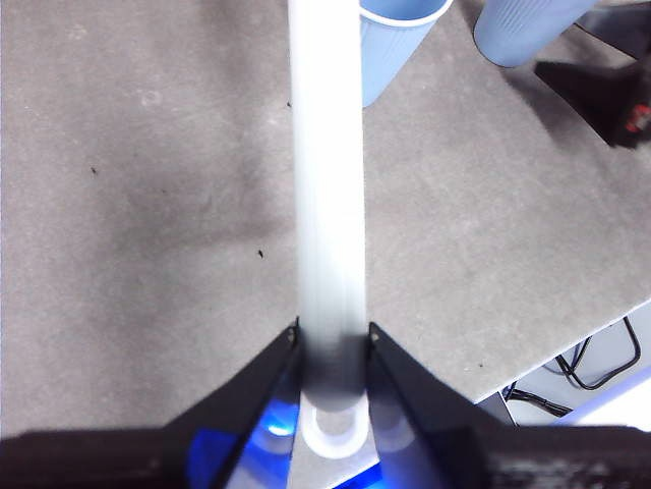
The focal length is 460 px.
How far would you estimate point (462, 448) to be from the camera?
0.061 meters

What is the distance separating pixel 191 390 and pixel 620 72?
369mm

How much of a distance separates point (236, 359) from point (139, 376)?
0.058 m

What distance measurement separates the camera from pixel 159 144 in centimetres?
32.7

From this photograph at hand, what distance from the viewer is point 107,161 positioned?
31.6cm

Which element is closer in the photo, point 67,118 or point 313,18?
point 313,18

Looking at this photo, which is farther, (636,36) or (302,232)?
(636,36)

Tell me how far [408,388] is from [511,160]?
1.102ft

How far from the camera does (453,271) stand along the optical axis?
34.6 centimetres

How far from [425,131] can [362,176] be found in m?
0.276

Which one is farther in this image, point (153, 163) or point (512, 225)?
point (512, 225)

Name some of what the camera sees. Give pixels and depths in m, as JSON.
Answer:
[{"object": "spare cup", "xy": [392, 46], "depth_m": 0.283}]

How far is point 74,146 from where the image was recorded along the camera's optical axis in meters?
0.315

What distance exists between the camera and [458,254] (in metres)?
0.351

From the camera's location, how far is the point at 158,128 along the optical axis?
1.082 ft

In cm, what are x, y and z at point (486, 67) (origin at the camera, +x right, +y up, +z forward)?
(13.4, 15.6, 40.7)

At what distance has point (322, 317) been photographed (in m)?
0.116

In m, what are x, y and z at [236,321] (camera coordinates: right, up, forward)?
(-0.064, -0.050, 0.304)
